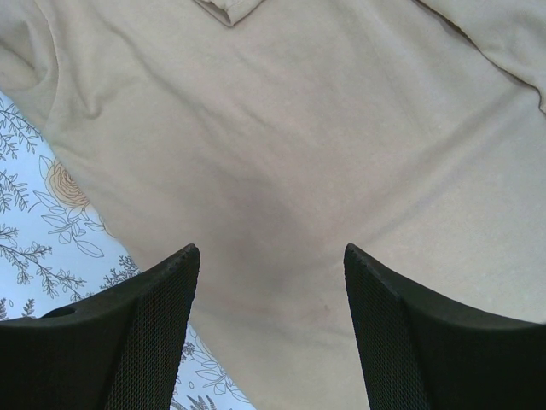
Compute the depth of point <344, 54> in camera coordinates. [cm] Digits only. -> 21.4
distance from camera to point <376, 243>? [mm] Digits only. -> 225
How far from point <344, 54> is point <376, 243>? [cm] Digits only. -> 12.5
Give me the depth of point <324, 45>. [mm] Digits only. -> 214
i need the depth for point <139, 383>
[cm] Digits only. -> 8.5
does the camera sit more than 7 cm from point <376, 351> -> yes
